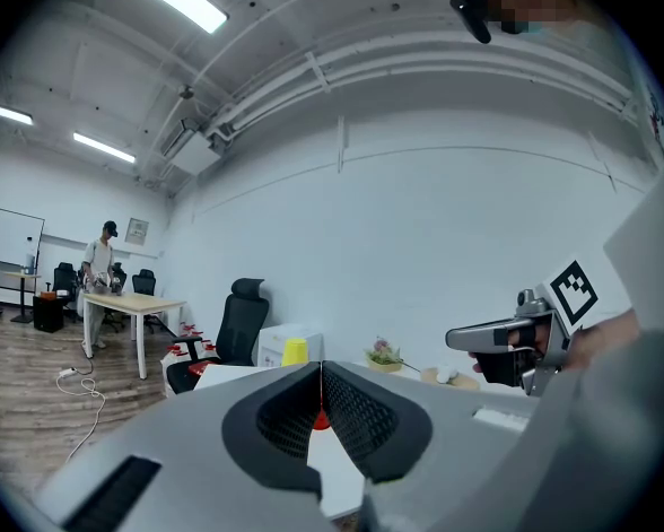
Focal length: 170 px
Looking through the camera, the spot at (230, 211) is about 185.1 cm away.
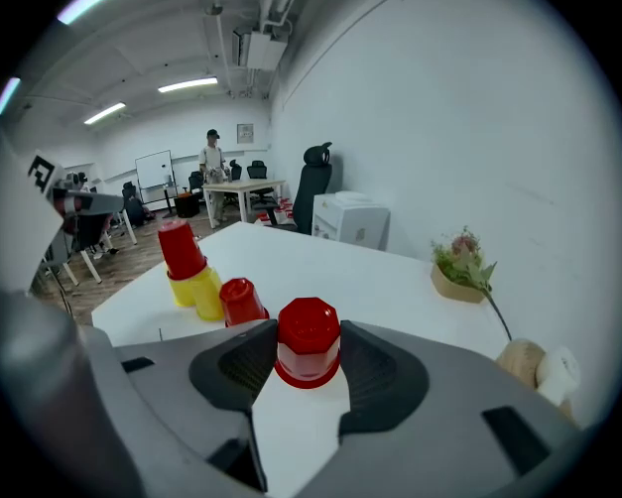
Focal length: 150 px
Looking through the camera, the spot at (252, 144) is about 364.1 cm away.
